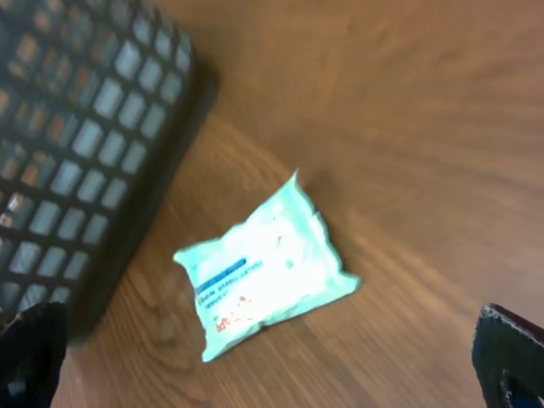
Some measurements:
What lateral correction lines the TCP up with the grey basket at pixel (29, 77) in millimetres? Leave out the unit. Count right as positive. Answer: -169
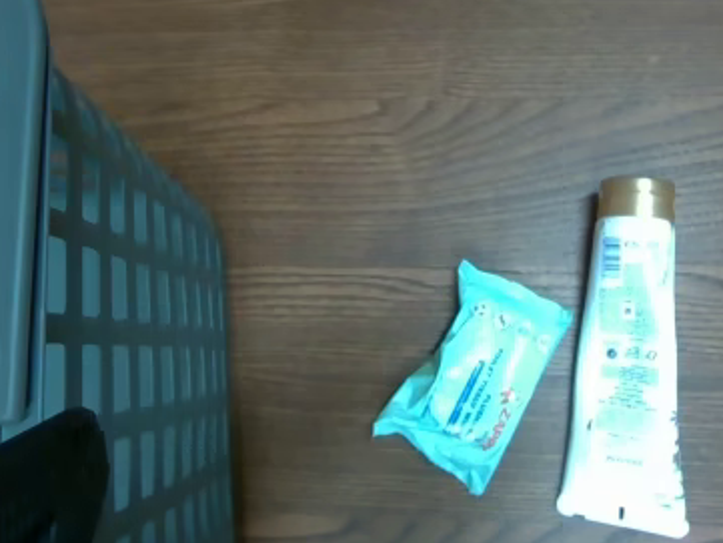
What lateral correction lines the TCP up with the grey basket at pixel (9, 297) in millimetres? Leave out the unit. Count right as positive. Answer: -111
